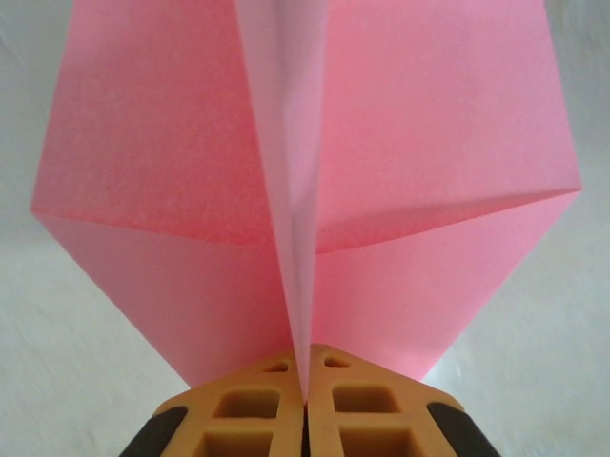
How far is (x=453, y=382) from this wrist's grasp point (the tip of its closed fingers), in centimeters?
11.5

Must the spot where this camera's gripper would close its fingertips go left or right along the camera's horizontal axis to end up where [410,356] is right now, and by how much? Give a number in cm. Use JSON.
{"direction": "right", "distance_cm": 2.6}

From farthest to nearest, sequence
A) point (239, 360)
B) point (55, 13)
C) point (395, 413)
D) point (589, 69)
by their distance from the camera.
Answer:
point (589, 69), point (55, 13), point (239, 360), point (395, 413)

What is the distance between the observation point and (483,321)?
6.80 inches

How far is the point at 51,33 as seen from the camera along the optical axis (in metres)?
0.123

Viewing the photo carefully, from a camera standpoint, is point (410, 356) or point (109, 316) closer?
point (410, 356)

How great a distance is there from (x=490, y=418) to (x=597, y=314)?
0.075m

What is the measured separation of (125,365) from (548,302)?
7.59 inches

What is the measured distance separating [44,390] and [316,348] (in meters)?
0.118

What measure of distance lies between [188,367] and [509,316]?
0.152 metres

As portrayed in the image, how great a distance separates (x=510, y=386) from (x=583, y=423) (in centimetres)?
5.4

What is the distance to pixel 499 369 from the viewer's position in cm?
17.9

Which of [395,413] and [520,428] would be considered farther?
[520,428]

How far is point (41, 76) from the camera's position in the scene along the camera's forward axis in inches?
4.89

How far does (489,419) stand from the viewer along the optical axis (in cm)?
18.2

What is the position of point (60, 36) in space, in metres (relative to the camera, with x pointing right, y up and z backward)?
(-0.081, 0.064, -0.124)

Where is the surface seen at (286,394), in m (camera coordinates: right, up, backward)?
(-0.003, -0.031, -0.068)

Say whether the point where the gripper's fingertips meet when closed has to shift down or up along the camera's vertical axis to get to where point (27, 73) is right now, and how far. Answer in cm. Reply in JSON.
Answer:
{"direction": "up", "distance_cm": 8.5}

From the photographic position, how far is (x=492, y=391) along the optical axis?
0.180 m

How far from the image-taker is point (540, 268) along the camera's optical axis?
17.5 centimetres

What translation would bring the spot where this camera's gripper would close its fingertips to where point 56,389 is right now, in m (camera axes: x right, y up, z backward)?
(-0.094, -0.028, -0.046)

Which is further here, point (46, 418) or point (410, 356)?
point (46, 418)

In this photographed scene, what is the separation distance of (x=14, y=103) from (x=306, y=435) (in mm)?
139

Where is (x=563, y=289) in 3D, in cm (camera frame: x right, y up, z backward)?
(12.8, -3.1, -18.0)

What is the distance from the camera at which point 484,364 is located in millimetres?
177

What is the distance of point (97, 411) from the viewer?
0.144m

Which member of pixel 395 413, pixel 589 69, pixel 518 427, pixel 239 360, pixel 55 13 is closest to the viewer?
pixel 395 413
